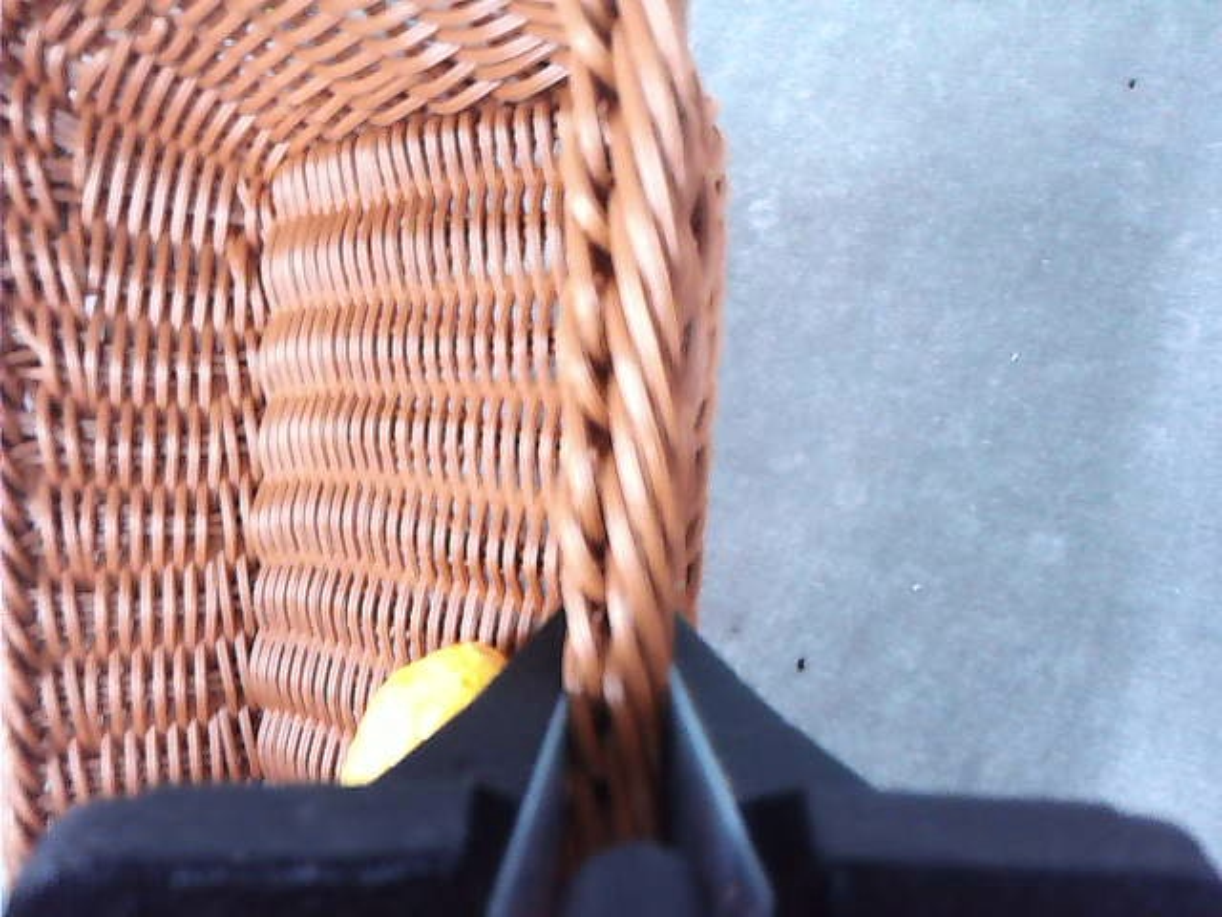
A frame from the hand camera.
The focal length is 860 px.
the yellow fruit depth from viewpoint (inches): 6.7
